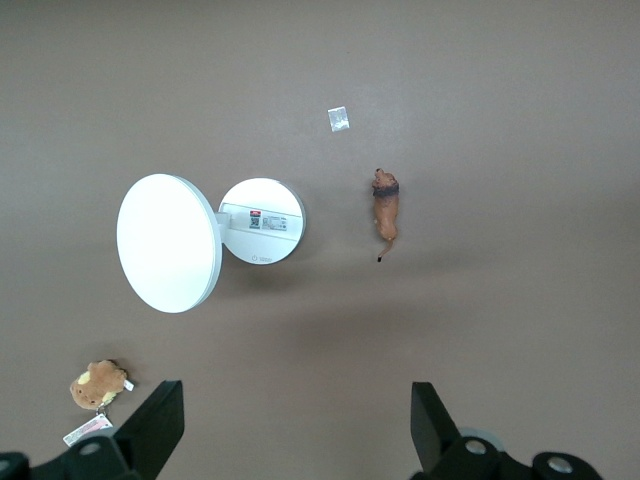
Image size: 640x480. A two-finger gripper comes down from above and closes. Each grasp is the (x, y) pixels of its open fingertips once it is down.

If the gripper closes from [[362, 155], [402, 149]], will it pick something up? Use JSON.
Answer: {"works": false, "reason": "misses"}

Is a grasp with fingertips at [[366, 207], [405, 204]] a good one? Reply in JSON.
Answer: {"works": true}

